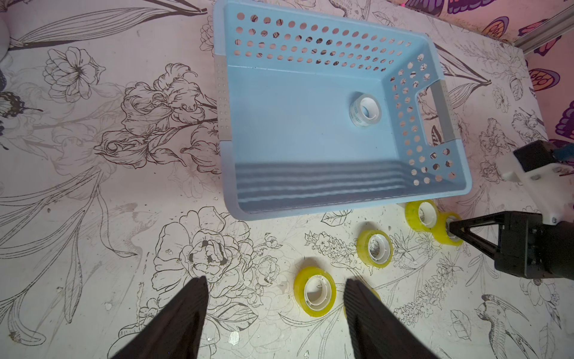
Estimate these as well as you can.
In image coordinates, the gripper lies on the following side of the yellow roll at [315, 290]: left.
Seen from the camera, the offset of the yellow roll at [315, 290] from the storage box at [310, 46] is 0.5 cm to the right, 29.3 cm down and 1.1 cm back.
